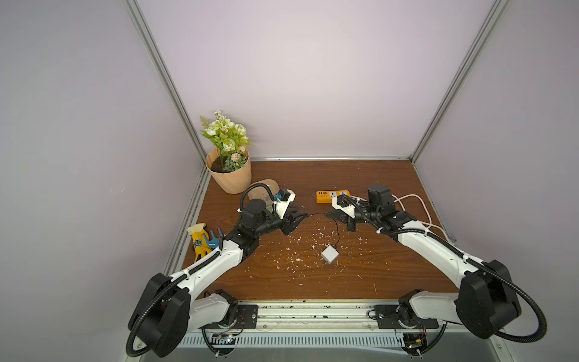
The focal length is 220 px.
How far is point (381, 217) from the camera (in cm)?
64.4
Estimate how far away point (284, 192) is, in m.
0.672
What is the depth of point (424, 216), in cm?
100.8
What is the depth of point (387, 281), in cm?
83.0
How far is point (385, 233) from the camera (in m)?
0.616
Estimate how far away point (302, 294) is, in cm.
80.0
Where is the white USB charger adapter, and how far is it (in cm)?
(330, 254), 86.6 cm
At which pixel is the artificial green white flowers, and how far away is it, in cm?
(231, 140), 92.7 cm
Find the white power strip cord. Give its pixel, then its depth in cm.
(397, 200), 104.8 cm
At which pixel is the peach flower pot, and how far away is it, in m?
(238, 182), 0.988 m
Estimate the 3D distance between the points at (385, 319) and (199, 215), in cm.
86.0
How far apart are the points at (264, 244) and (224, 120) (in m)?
0.554
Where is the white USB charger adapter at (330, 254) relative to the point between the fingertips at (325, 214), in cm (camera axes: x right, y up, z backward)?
3.1, -17.5, -9.6
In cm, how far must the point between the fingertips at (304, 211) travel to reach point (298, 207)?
2.6
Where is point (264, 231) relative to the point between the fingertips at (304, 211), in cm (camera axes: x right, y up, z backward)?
-12.6, -4.8, 9.1
